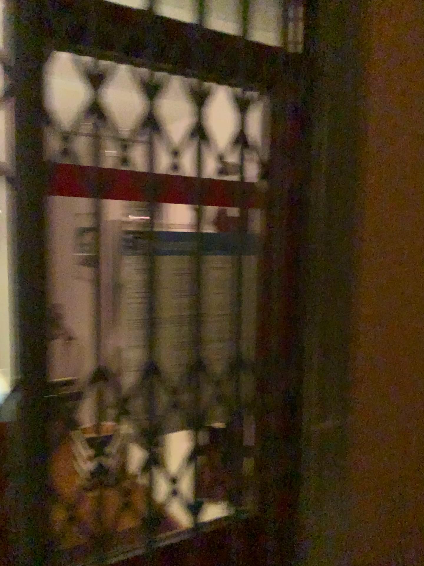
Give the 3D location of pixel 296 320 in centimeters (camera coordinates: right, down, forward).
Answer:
(27, 14, 148)

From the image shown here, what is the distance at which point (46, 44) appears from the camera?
1005 mm

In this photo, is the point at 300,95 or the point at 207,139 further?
the point at 207,139

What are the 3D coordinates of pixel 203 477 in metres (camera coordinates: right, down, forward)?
(-0.02, 0.55, 1.29)

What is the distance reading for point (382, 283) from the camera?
1.52 meters

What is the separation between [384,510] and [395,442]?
23cm

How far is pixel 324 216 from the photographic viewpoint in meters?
1.43

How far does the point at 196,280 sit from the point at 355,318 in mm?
499

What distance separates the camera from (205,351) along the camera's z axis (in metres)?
1.42

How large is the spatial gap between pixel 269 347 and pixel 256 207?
43 cm

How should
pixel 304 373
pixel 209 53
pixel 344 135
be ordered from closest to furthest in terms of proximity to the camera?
1. pixel 209 53
2. pixel 344 135
3. pixel 304 373

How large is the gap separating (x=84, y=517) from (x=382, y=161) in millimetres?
1295

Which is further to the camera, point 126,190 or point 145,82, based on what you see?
point 145,82

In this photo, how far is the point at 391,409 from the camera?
5.20 feet

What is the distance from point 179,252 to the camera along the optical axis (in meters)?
1.31

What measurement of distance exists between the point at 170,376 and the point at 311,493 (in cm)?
62

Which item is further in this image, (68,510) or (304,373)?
(304,373)

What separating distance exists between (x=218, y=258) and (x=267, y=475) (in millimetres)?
678

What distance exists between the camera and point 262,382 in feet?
4.65

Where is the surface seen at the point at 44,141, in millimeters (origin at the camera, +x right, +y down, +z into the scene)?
(-364, -295, 1028)

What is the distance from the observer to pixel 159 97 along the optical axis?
191cm

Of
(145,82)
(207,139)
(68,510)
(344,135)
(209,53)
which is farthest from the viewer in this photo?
(207,139)

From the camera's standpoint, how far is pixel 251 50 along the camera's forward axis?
4.27ft
